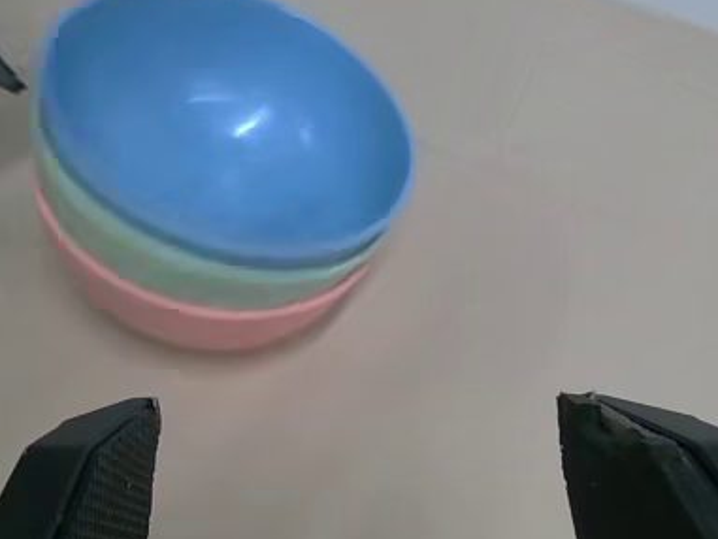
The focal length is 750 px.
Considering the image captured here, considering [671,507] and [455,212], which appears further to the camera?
[455,212]

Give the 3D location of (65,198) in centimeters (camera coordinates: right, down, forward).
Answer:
(-10.0, -2.4, 24.7)

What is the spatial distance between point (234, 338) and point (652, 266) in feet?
0.807

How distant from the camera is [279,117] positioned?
34.2cm

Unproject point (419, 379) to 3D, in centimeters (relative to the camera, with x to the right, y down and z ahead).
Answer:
(2.5, 4.6, 31.3)

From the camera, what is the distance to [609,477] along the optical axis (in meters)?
0.085

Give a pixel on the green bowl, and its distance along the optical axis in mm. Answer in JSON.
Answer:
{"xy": [191, 257], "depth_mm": 244}

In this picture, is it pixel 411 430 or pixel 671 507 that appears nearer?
pixel 671 507

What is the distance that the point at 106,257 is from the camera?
0.252 meters

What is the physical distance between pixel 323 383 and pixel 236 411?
4.0 cm

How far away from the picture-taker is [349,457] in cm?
27.2

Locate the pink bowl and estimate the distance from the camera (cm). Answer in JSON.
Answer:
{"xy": [204, 315], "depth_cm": 26.2}

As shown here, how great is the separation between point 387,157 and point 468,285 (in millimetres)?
87

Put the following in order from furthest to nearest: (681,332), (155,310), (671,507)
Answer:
1. (681,332)
2. (155,310)
3. (671,507)

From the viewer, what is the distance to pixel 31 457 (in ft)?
0.245

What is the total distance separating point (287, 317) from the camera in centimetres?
27.7

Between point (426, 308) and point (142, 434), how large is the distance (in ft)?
0.876

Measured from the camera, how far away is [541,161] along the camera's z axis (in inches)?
18.21

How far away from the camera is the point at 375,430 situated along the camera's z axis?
0.285 metres
